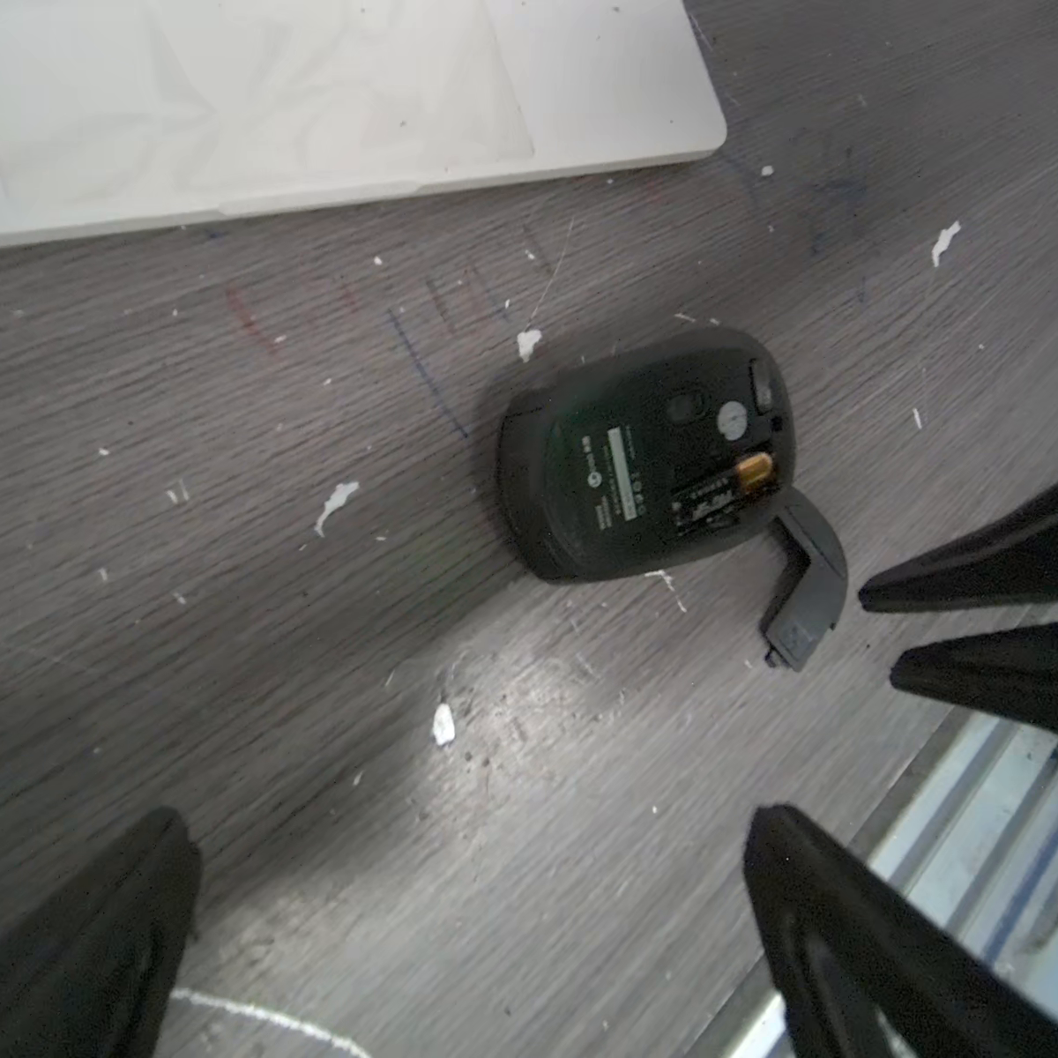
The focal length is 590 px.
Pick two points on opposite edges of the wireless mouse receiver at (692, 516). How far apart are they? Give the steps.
True span ≈ 8.0 cm
Edge pixels: (534, 572), (792, 482)
Span in pixels = √((792 − 534)² + (572 − 482)²) = 273 px
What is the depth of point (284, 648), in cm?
14.1
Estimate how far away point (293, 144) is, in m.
0.152
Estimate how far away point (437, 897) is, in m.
0.147
